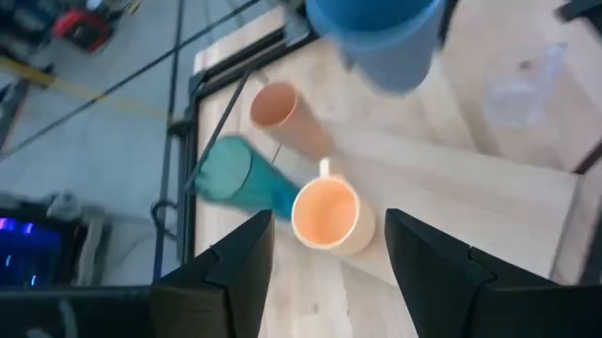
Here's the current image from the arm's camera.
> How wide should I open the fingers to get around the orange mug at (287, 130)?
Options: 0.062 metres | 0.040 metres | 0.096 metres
0.062 metres
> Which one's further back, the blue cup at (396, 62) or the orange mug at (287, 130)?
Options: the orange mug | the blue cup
the orange mug
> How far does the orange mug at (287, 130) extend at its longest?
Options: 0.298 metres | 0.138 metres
0.138 metres
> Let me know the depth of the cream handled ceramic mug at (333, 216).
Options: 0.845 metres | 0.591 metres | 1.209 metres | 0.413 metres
0.413 metres
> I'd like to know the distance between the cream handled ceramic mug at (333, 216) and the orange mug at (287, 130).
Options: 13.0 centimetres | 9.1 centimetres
13.0 centimetres
